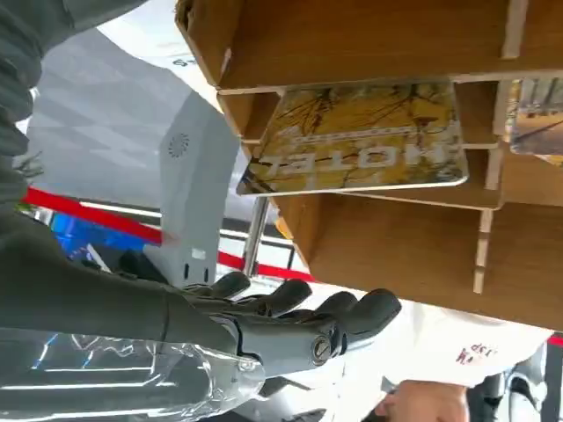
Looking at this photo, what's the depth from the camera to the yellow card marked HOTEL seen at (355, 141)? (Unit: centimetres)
roughly 9.8 centimetres
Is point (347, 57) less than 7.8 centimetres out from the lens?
no
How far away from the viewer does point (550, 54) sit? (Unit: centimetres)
roughly 9.2 centimetres
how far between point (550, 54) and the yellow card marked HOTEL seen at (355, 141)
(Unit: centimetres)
roughly 5.1 centimetres
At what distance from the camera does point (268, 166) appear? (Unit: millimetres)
roughly 101 millimetres
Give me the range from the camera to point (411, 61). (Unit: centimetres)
roughly 11.1 centimetres
